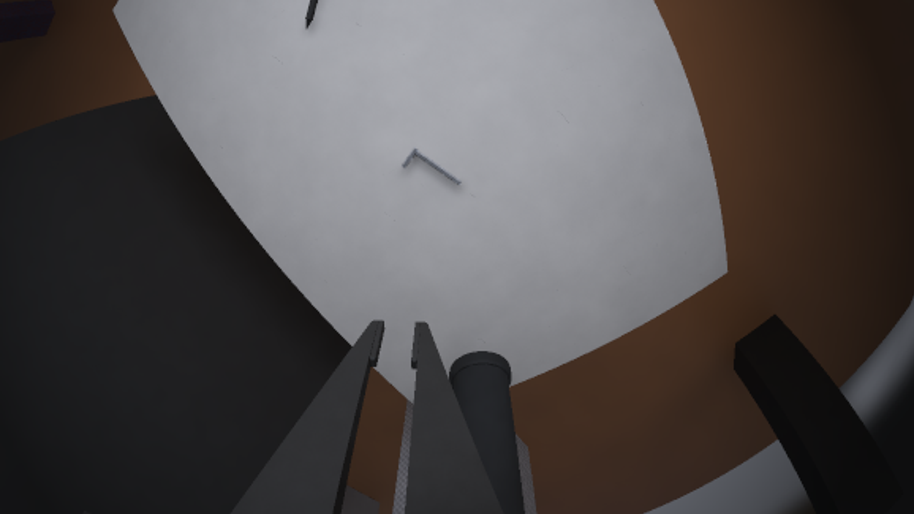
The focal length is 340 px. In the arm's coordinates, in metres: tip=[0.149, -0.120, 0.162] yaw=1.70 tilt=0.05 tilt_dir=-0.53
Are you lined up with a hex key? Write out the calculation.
Hex key: at (432, 163)
Going straight down, the gripper lands at: (433, 165)
Offset right in the picture ~ -0.002 m
Offset up in the picture ~ 0.002 m
Picture right, in the arm's axes = (cos(yaw), sin(yaw)) = (cos(1.70), sin(1.70)) = (-0.129, 0.992)
Picture up, in the arm's axes = (-sin(yaw), cos(yaw)) = (-0.992, -0.129)
Move = offset right * picture right + offset up * picture up = -0.002 * (-0.129, 0.992) + 0.002 * (-0.992, -0.129) = (-0.002, -0.002) m
Target = tip + move = (0.149, -0.120) + (-0.002, -0.002) = (0.147, -0.122) m
Distance to move = sqrt((-0.002)**2 + (-0.002)**2) = 0.003 m
Lined up (within 0.02 m)? 0.003 < 0.02, so yes
